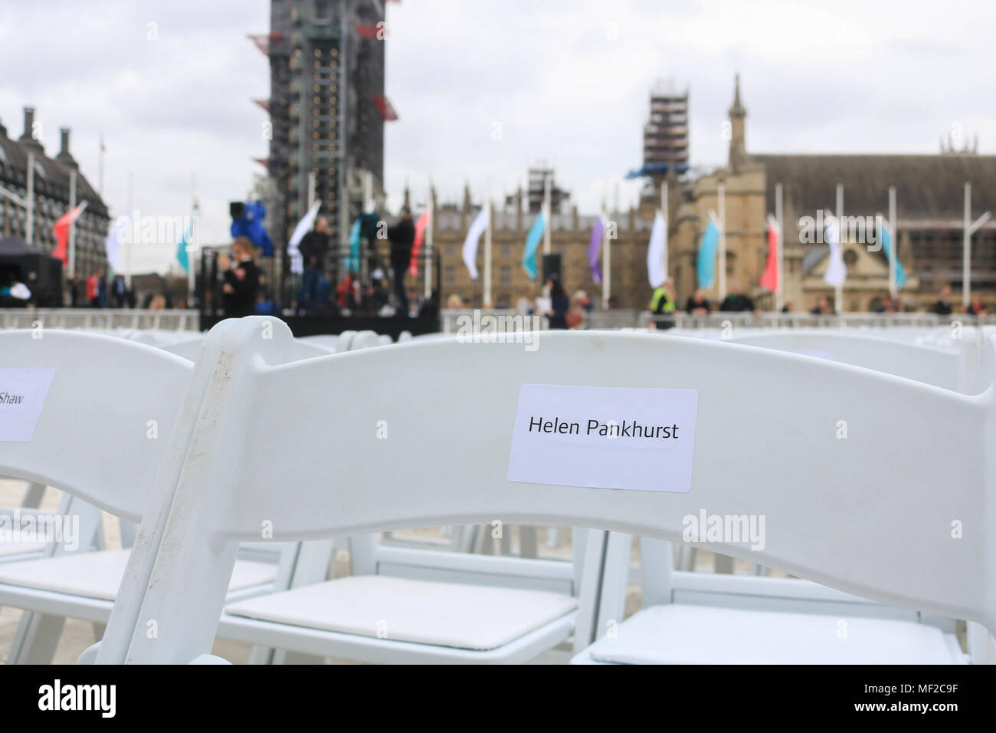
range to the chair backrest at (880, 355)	1.55 m.
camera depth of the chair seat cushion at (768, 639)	1.43 m.
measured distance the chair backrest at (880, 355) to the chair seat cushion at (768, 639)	0.33 m.
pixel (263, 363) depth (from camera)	1.27 m.
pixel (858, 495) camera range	1.22 m.
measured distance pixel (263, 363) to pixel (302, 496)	0.12 m.
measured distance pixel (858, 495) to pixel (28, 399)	0.73 m.
